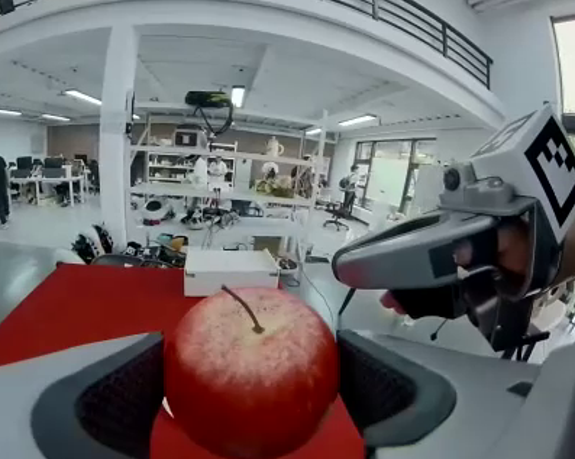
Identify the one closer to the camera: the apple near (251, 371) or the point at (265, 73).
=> The apple near (251, 371)
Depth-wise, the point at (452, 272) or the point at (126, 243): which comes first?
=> The point at (452, 272)
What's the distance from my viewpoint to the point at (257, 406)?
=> 7.4cm
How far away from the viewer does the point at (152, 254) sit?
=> 178.1cm
